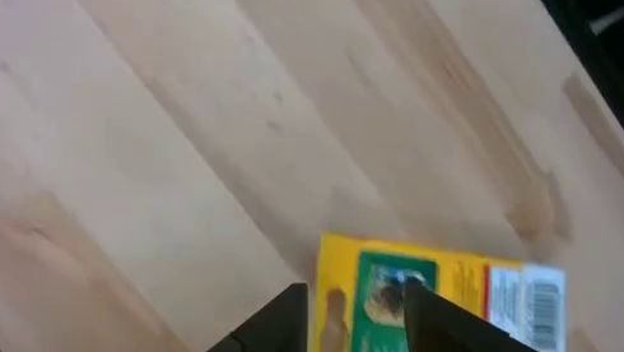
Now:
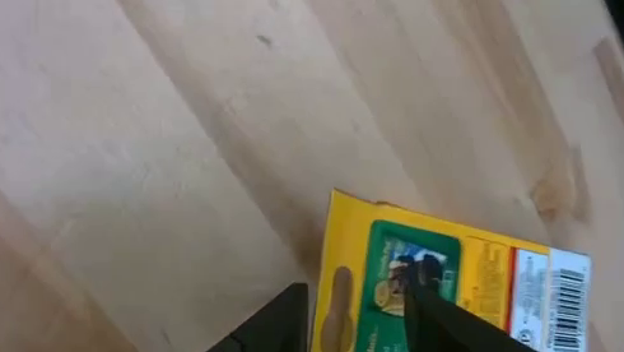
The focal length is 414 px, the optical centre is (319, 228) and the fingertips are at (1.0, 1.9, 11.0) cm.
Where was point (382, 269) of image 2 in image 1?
[370, 289]
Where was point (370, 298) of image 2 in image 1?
[362, 312]
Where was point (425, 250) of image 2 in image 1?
[407, 272]
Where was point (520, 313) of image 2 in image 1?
[496, 319]
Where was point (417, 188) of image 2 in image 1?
[399, 219]
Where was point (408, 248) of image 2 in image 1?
[391, 271]
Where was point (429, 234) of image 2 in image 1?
[410, 259]
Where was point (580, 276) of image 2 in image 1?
[553, 288]
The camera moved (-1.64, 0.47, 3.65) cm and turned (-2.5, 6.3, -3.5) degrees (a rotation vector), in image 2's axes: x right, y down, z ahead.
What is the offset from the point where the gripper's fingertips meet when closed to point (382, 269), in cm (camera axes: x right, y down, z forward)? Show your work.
Match in image 1: (370, 289)
Lens distortion: small
With the camera's turn undone = (370, 289) rotated by (2.5, -6.3, 3.5) degrees = (321, 272)
Disparity in x = 321 − 382 = -61 px
Pixels from centre = 321 − 319 = 2 px
Depth = (focal length × move right − pixels from centre × move ahead) / disparity = (414 × (-1.64) − 2 × 3.65) / (-61) = (-678.96 − 7.3) / (-61) = -686.26 / (-61) = 11.3 cm
Right of the camera = (x − centre x) × depth / focal length = (382 − 319) × 11.3 / 414 = 1.7 cm
Down from the camera = (y − centre y) × depth / focal length = (269 − 228) × 11.3 / 414 = 1.1 cm
Offset = (right, down, depth) − fingertips = (1.7, 1.1, 11.3) − (1.0, 1.9, 11.0) = (0.7, -0.8, 0.3) cm
Would closing now pinch that exact spot? maybe
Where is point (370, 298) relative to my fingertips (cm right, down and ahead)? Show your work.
Match in image 1: (362, 312)
Lens distortion: small
With the camera's turn undone = (362, 312) rotated by (2.5, -6.3, 3.5) degrees = (312, 294)
Disparity in x = 312 − 370 = -58 px
Pixels from centre = 312 − 319 = -7 px
Depth = (focal length × move right − pixels from centre × move ahead) / disparity = (414 × (-1.64) − (-7) × 3.65) / (-58) = (-678.96 − (-25.55)) / (-58) = -653.41 / (-58) = 11.3 cm
Right of the camera = (x − centre x) × depth / focal length = (370 − 319) × 11.3 / 414 = 1.4 cm
Down from the camera = (y − centre y) × depth / focal length = (298 − 228) × 11.3 / 414 = 1.9 cm
Offset = (right, down, depth) − fingertips = (1.4, 1.9, 11.3) − (1.0, 1.9, 11.0) = (0.4, 0.0, 0.3) cm
Would closing now pinch that exact spot? yes
